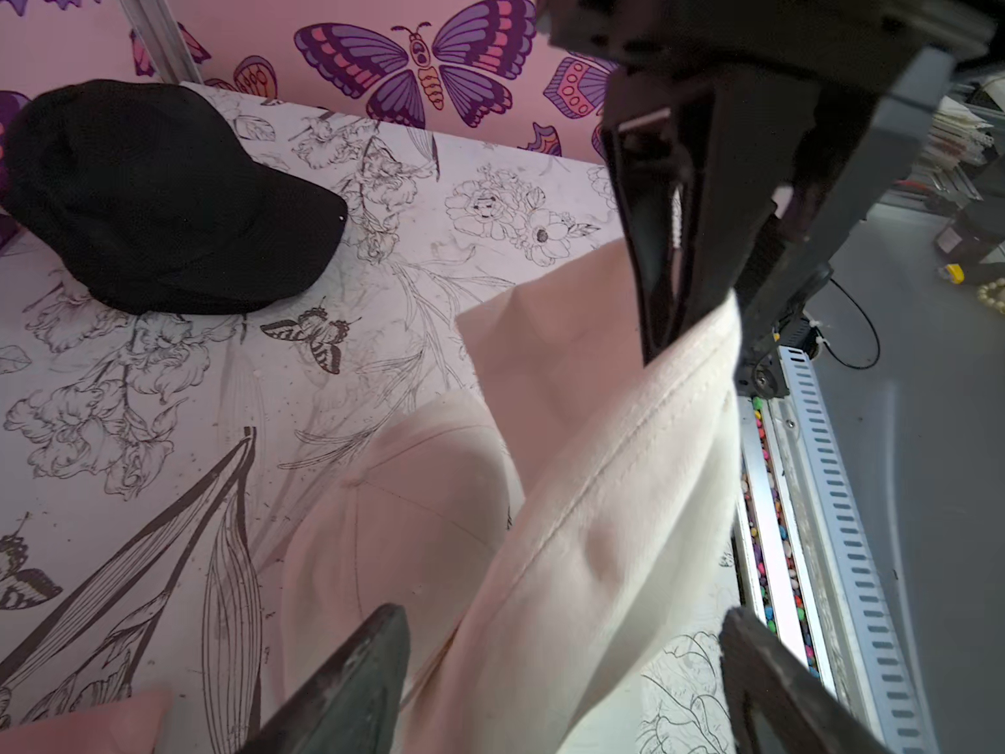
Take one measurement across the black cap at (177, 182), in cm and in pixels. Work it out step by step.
Real span ~ 18.6 cm
Edge pixels: (94, 297), (224, 118)
Span in the image = sqrt((224 - 94)**2 + (297 - 118)**2) = 221 px
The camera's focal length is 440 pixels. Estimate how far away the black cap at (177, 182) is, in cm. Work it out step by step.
Depth = focal length * real span / span in the image = 440 * 18.6 / 221 = 37.0 cm
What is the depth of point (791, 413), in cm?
47.5
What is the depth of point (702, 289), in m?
0.105
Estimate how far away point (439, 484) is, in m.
0.272
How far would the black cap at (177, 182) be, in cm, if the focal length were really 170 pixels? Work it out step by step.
Depth = focal length * real span / span in the image = 170 * 18.6 / 221 = 14.3 cm
